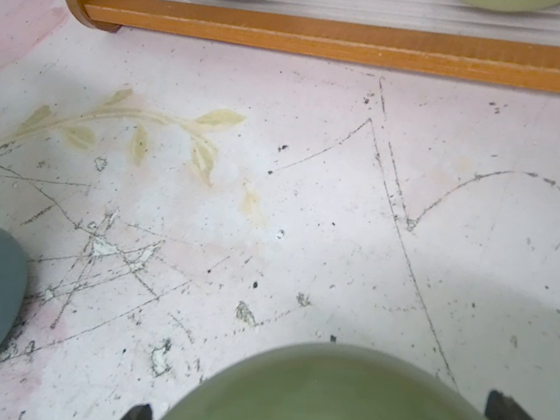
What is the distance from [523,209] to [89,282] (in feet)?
0.628

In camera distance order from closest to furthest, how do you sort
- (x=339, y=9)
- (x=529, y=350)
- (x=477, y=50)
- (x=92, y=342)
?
(x=529, y=350) → (x=477, y=50) → (x=92, y=342) → (x=339, y=9)

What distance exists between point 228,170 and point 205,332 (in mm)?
72

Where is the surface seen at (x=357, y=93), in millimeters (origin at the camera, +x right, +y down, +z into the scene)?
(39, -55, 202)

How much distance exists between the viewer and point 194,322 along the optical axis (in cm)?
17.6

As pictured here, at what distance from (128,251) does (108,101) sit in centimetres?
10.1

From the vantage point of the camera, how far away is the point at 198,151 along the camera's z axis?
217 millimetres

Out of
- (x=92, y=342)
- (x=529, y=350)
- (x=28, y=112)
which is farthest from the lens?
(x=28, y=112)

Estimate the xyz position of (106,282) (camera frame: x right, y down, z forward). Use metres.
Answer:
(-0.078, 0.030, 0.199)

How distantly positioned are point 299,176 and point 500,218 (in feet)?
0.285

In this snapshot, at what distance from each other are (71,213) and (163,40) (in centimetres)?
11.6

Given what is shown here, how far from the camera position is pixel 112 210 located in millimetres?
217

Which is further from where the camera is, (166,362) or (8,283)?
(8,283)

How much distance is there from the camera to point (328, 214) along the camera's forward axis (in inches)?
7.01

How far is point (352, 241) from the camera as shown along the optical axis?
16.9cm

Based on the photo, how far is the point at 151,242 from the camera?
201mm

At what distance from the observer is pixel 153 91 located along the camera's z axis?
24.8 cm

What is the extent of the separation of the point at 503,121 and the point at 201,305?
0.149 m

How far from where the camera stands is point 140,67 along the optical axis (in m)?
0.262

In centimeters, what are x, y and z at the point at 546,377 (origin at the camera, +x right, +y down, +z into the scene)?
(8.7, 5.0, 12.8)

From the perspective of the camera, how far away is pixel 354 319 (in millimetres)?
156

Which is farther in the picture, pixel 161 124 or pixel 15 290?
pixel 161 124

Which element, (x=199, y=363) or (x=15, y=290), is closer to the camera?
(x=199, y=363)
